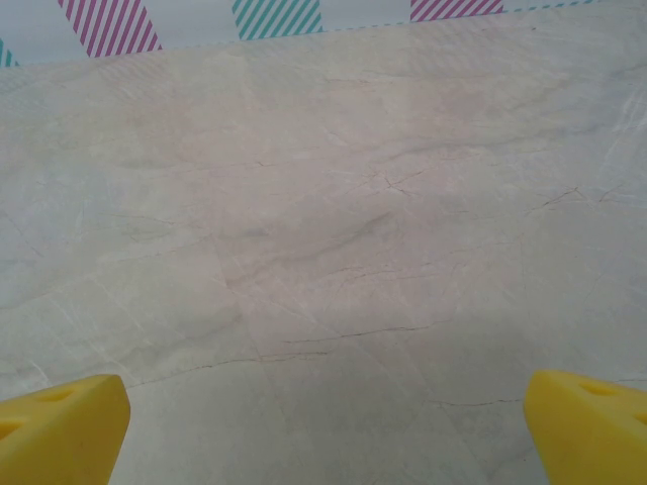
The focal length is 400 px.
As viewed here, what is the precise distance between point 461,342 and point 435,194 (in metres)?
0.091

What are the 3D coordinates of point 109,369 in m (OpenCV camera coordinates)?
(-0.096, 0.058, 0.181)

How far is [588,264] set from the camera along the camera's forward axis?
0.185 metres

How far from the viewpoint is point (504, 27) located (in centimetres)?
34.3

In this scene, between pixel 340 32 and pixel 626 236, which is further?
pixel 340 32

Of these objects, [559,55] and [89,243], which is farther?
[559,55]

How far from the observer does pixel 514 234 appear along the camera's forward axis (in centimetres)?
20.1

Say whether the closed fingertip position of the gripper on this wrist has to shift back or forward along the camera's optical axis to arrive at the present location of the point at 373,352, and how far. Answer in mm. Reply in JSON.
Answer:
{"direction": "forward", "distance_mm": 78}

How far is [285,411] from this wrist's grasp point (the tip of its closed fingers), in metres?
0.076

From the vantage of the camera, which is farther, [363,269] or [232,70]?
[232,70]

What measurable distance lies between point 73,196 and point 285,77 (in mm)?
189

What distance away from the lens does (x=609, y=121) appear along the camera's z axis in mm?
248

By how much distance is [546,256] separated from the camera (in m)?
0.191

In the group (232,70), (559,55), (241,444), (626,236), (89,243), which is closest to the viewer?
(241,444)

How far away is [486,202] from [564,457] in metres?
0.159

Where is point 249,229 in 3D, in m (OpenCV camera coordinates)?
(-0.040, -0.008, 0.226)

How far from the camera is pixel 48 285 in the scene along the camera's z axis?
0.717 ft

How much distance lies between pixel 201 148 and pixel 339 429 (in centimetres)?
21.3

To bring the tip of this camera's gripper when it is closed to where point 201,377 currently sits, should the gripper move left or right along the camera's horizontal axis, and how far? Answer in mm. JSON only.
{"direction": "left", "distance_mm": 53}

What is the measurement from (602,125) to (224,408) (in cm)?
27.2

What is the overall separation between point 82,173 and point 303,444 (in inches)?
9.69

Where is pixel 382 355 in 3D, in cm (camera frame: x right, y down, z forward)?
(2.7, 4.8, 17.0)

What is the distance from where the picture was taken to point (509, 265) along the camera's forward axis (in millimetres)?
190

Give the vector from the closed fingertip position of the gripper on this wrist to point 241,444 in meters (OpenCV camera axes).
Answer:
(-0.032, 0.043, 0.061)

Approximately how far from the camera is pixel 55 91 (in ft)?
1.229

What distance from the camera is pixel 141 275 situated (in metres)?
0.215

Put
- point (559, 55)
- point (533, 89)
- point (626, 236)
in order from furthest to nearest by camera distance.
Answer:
point (559, 55), point (533, 89), point (626, 236)
